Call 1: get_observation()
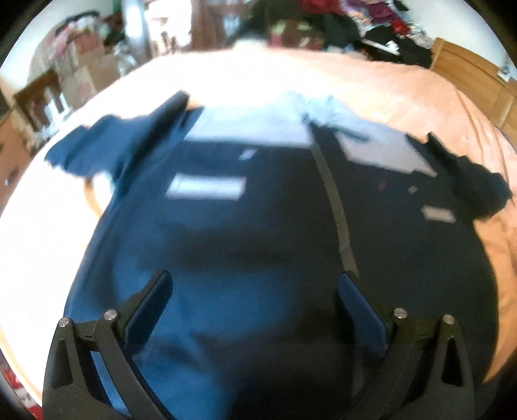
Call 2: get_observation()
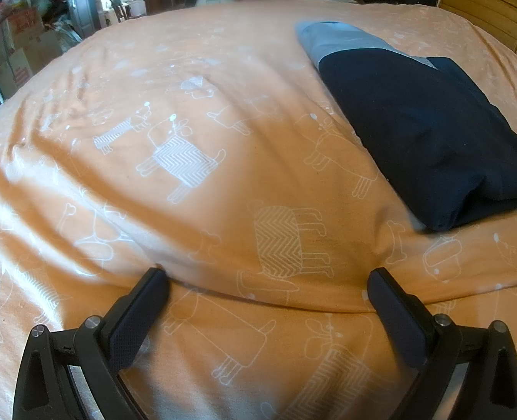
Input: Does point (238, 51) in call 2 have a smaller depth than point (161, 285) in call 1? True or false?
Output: false
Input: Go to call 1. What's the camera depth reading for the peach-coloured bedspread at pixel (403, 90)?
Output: around 50.9 cm
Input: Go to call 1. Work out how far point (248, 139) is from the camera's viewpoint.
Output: around 26.0 cm
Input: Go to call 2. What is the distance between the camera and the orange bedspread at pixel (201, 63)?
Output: around 24.7 cm
